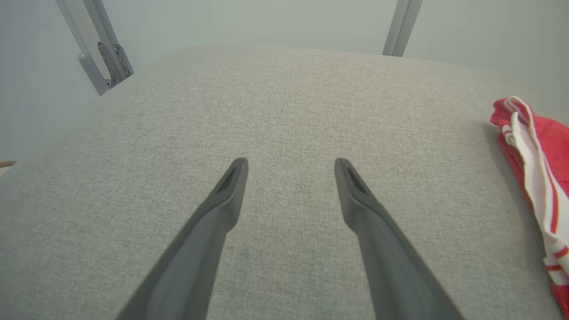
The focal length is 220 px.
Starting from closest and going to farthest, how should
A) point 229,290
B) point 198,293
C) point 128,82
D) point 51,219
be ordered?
1. point 198,293
2. point 229,290
3. point 51,219
4. point 128,82

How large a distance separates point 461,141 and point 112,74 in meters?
1.087

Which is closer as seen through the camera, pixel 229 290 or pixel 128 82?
pixel 229 290

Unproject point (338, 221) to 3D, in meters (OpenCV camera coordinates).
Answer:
(0.041, 0.053, 0.164)

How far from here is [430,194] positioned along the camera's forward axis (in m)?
0.177

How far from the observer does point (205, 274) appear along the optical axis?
0.066m

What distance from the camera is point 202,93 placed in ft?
0.919

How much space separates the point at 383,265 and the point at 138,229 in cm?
17.2

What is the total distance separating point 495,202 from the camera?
0.171 meters

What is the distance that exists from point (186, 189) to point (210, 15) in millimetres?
733

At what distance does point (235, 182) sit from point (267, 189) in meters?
0.095

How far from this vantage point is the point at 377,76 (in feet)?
1.052

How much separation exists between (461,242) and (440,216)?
0.022 m

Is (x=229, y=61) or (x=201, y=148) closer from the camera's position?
(x=201, y=148)

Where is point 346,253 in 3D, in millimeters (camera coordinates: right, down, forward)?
(43, 72, 150)

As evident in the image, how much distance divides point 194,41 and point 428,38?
2.577 feet

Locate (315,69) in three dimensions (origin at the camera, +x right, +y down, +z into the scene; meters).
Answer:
(0.048, -0.128, 0.334)

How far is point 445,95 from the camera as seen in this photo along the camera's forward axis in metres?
0.283

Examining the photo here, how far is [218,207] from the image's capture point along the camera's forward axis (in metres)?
0.076

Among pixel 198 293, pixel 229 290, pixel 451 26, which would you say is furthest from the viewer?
pixel 451 26

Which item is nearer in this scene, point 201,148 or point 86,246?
point 86,246

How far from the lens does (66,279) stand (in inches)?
5.43

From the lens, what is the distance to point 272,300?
13.4 centimetres
